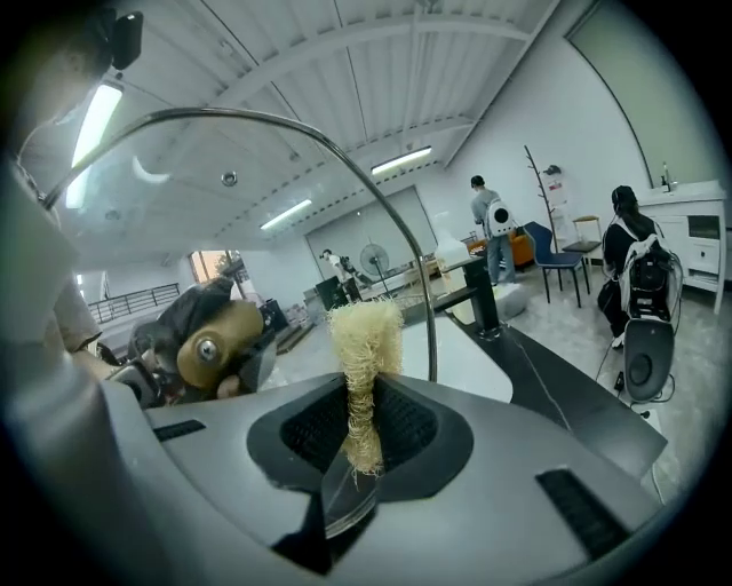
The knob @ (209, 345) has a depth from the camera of 8.0 cm.
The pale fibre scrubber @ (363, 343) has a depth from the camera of 9.9 cm.
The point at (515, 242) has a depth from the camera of 216.6 cm.
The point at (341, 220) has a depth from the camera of 437.2 cm.
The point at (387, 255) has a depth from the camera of 450.4 cm.
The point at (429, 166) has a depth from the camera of 387.7 cm.
